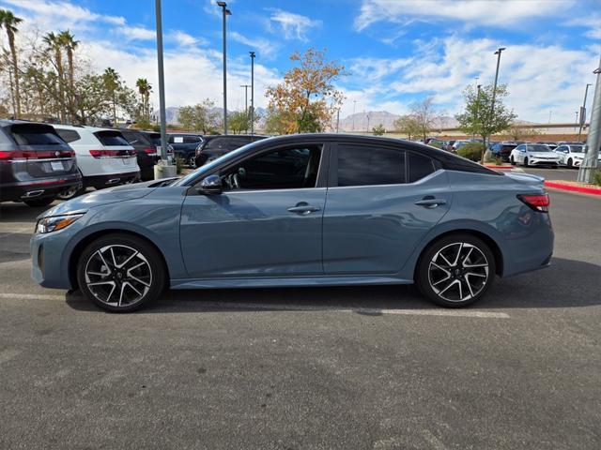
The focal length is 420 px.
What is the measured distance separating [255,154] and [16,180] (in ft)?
18.6

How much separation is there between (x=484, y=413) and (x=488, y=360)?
2.24 ft

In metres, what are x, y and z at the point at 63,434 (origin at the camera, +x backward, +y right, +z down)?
(-2.24, -1.27, 1.12)

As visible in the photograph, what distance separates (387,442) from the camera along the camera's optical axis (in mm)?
2199

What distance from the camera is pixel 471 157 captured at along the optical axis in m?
34.2

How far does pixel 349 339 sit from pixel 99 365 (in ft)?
6.07

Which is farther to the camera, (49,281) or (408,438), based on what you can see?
(49,281)

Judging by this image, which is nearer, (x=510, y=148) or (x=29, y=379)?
(x=29, y=379)

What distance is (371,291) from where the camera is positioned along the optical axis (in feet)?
14.6

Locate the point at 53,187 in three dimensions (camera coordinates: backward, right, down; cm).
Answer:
(-783, -461, -71)

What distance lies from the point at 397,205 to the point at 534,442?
2075 millimetres

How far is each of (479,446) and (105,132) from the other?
10375mm

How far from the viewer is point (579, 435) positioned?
226cm

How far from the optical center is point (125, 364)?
2.95 m

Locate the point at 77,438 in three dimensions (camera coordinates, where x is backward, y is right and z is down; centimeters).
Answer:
(-222, -118, 113)

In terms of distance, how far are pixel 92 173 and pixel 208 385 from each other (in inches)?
337

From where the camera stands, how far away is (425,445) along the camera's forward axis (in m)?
2.18

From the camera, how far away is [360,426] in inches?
91.6

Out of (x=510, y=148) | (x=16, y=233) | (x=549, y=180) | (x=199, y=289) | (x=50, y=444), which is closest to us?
(x=50, y=444)

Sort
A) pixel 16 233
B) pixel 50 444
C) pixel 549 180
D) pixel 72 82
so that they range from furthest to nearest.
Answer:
pixel 72 82
pixel 549 180
pixel 16 233
pixel 50 444

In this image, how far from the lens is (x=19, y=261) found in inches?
215

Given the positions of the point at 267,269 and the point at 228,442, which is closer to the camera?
the point at 228,442

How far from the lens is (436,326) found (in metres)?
3.59
